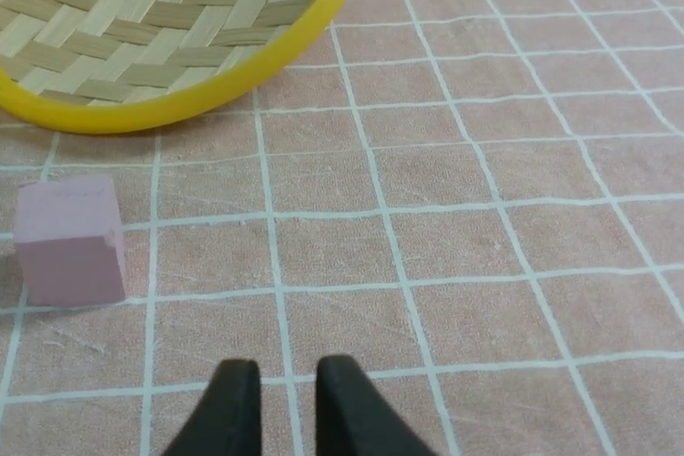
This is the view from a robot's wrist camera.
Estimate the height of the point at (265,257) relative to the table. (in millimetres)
0 mm
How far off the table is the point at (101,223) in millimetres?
34 mm
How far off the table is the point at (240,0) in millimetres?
28 mm
